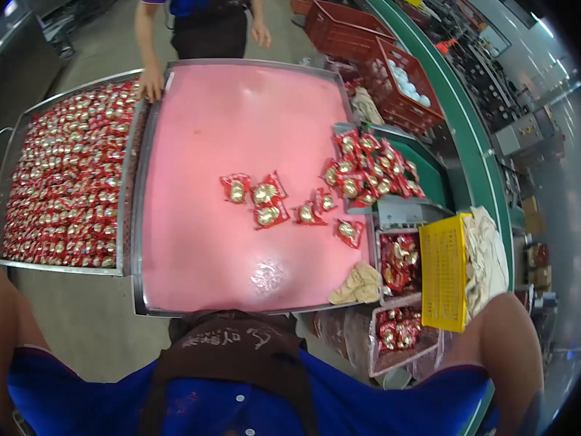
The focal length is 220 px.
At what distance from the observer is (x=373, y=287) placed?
0.711m

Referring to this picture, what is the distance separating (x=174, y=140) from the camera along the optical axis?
0.689 metres

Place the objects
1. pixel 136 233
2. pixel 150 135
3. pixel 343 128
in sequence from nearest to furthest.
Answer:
pixel 136 233, pixel 150 135, pixel 343 128

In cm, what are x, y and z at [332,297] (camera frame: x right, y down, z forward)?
(14.2, 26.5, 70.7)

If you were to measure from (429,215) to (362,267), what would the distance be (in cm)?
50.4

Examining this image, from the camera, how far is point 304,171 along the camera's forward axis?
31.10 inches

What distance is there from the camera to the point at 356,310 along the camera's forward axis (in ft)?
2.823

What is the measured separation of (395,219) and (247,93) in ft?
2.499

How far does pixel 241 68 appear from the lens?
832 millimetres

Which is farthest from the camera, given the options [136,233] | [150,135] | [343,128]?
[343,128]

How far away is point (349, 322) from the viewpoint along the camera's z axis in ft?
2.929

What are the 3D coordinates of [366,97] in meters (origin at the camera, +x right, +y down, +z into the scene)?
(0.324, -0.497, 0.795)

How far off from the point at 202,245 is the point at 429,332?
115.5 centimetres

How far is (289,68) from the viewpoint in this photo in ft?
2.912

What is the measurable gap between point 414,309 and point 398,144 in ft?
2.837

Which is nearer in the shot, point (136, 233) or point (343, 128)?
point (136, 233)

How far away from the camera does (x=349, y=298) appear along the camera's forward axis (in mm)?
721

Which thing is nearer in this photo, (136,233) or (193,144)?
(136,233)

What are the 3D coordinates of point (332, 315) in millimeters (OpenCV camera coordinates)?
(227, 512, 1089)

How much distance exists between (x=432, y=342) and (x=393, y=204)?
2.690 feet

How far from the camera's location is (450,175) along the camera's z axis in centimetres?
109.4

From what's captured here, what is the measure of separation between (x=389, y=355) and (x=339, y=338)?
28.1 centimetres
